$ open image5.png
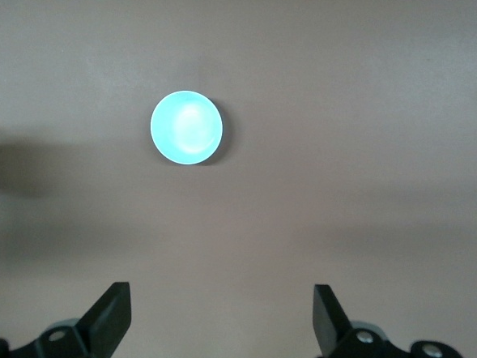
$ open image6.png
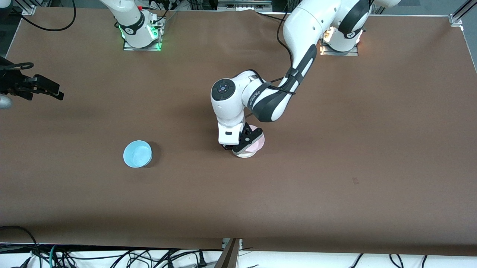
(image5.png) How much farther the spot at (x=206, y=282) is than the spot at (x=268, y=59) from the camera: 8.4 cm.
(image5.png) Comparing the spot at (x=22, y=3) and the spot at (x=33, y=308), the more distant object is the spot at (x=33, y=308).
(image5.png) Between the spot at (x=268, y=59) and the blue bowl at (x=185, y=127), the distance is 18.3 cm.
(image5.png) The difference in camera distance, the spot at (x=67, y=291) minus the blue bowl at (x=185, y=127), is 8.8 cm.
